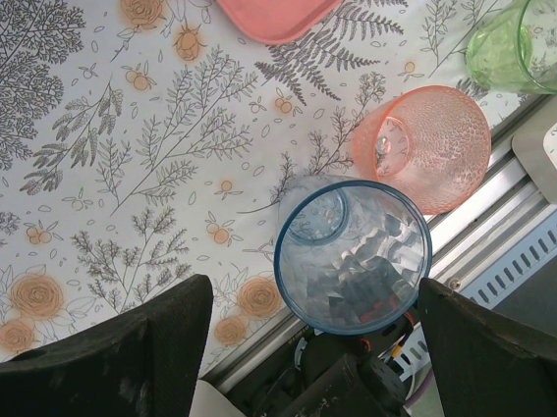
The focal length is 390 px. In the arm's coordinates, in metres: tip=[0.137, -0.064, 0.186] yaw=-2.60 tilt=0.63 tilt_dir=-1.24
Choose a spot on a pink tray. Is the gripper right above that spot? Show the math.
Pink tray: pixel (273, 22)
Going straight down, the gripper lands at: (299, 246)
Error right in the image ≈ -0.005 m
Error up in the image ≈ 0.139 m
Image right, in the arm's axes = (cos(yaw), sin(yaw)) = (cos(-2.60), sin(-2.60)) = (-0.857, -0.516)
Image up, in the arm's axes = (-sin(yaw), cos(yaw)) = (0.516, -0.857)
Move = error right × image right + error up × image up = -0.005 × (-0.857, -0.516) + 0.139 × (0.516, -0.857) = (0.076, -0.117) m
New position = tip + move = (0.137, -0.064) + (0.076, -0.117) = (0.213, -0.181) m
Distance to move = √(0.076² + (-0.117)²) = 0.140 m
Lined up (within 0.02 m)? 0.140 ≥ 0.02, so no
